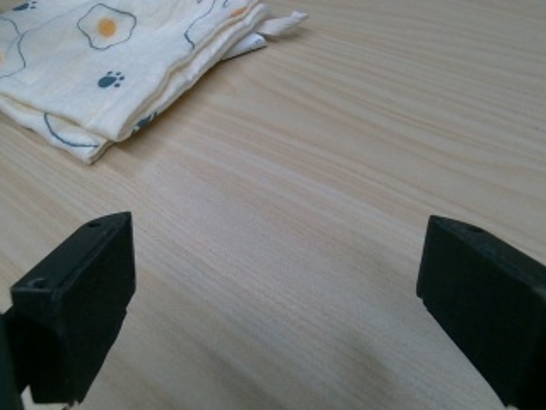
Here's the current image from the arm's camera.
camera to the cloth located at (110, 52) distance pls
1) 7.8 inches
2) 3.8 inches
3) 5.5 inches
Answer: 1
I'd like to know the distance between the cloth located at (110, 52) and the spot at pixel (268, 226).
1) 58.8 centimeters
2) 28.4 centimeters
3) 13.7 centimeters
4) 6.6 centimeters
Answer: 3
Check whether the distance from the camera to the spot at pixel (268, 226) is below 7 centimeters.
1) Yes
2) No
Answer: 2
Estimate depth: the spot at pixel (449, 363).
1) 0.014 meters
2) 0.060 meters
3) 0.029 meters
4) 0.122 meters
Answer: 4
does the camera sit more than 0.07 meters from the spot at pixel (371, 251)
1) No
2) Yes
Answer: 2
